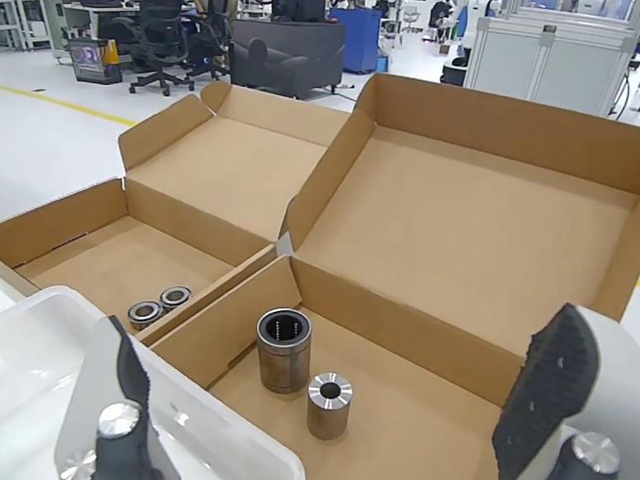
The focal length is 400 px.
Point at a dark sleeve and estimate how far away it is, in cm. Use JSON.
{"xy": [286, 353], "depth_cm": 35.6}
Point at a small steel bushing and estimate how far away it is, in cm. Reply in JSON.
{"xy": [330, 405], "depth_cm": 32.8}
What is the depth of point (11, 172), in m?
1.96
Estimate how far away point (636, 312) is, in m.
1.49
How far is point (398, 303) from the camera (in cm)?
40.2
